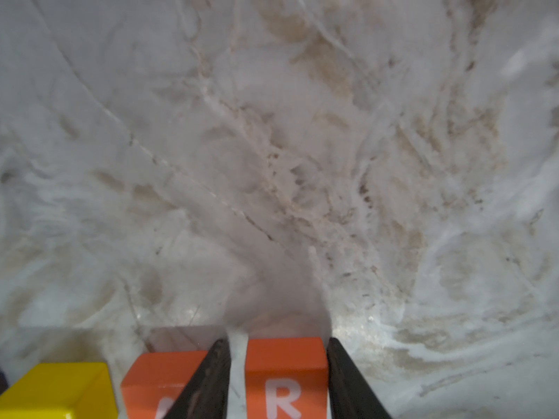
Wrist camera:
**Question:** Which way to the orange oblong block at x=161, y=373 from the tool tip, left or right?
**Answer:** left

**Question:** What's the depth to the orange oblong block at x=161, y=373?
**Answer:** 8.6 centimeters

